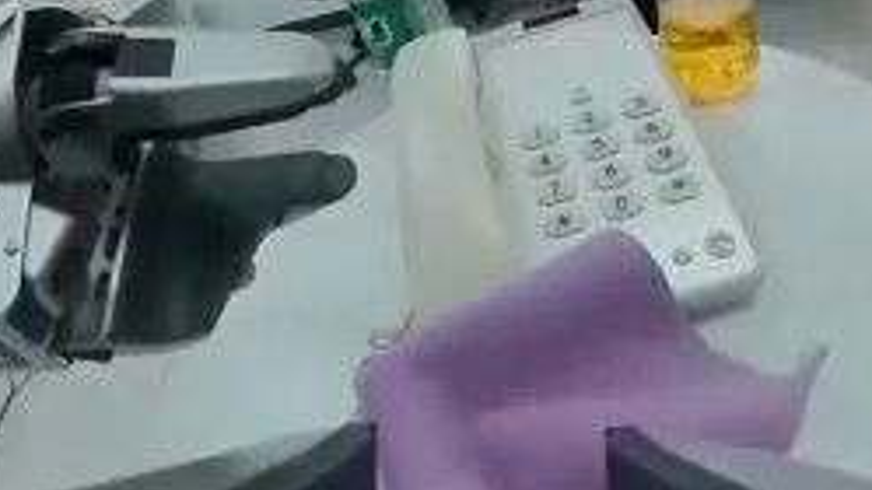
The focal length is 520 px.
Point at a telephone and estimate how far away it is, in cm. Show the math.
Position in the image: (537, 134)
Opposite edges: (401, 200), (697, 145)
Apparent size = √((697 − 401)² + (200 − 145)²) = 301 px
True size ≈ 15.3 cm
Depth = focal length × true size ÷ apparent size = 520 × 15.3 ÷ 301 = 26.4 cm
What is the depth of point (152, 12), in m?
2.759
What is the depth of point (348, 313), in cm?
29.9
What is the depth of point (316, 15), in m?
2.885
